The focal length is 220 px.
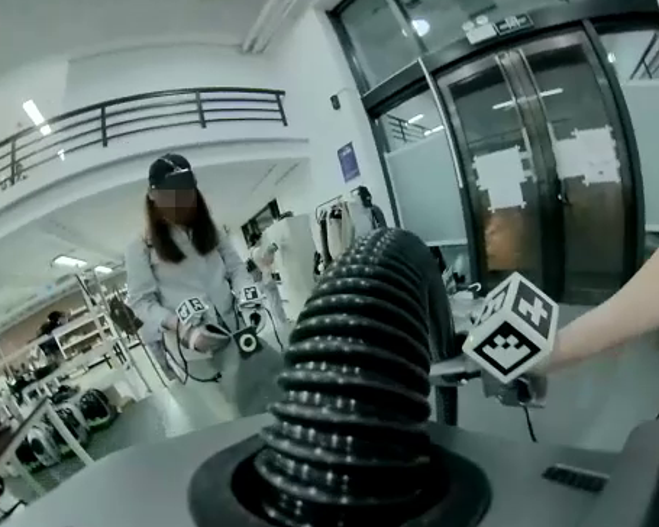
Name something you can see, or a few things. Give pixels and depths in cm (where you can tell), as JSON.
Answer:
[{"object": "hose", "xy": [358, 368]}, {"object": "person", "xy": [178, 281], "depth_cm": 76.3}]

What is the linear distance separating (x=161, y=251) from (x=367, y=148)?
269.4 centimetres

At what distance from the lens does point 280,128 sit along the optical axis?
3.108 m

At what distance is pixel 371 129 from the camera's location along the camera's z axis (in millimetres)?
2792

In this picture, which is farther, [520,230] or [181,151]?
[181,151]

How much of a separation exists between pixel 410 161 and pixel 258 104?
8.349ft

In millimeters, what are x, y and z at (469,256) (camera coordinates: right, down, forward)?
(1604, -120, 2278)

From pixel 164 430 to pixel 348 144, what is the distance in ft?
12.311

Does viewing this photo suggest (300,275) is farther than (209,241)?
Yes

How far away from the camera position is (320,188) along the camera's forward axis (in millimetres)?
3483

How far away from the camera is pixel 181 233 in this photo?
77.3 cm

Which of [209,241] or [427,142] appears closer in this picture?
[209,241]

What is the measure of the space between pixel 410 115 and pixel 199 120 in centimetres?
276.3

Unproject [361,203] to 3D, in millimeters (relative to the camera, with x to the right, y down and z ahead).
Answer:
(373, -721, 2603)

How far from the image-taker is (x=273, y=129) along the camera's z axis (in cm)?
303.7

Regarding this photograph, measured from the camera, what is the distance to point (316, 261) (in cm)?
342.0

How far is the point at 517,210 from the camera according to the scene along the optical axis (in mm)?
1804

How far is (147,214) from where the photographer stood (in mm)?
704
